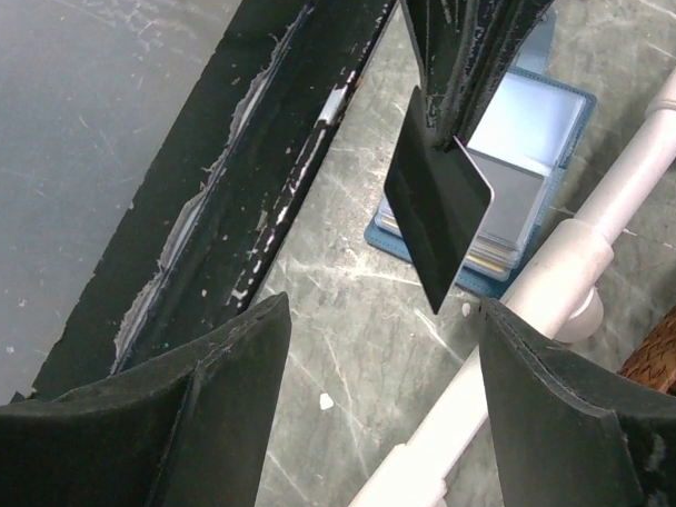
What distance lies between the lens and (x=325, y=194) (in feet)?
1.143

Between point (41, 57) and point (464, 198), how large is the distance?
1.449ft

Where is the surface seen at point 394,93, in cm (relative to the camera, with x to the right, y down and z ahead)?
(4.2, -11.9, 35.6)

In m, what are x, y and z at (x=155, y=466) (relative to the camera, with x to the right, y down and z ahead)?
(-0.026, 0.031, 0.074)

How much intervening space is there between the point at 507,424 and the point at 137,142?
37.0cm

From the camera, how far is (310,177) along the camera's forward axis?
355mm

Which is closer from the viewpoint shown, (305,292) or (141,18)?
(305,292)

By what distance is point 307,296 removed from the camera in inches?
13.04

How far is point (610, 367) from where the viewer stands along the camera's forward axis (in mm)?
271

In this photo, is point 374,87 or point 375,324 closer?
point 375,324

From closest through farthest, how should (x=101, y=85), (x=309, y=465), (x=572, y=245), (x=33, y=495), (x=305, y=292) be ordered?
(x=33, y=495)
(x=572, y=245)
(x=309, y=465)
(x=305, y=292)
(x=101, y=85)

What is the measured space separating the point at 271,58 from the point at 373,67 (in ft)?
0.263

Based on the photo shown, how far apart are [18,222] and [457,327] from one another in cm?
34.4

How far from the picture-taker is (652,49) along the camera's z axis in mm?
314

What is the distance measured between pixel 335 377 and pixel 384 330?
43mm

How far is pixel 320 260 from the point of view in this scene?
0.336m

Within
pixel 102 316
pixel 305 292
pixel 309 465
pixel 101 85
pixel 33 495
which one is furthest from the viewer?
pixel 101 85

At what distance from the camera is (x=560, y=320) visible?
23.4 cm

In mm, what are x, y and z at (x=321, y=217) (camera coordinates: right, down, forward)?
(-10, -25, 344)

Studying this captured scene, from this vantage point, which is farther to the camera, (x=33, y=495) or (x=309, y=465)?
(x=309, y=465)

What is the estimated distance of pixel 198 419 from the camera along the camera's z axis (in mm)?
88

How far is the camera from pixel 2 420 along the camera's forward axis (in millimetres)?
47

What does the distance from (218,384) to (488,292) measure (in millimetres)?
233
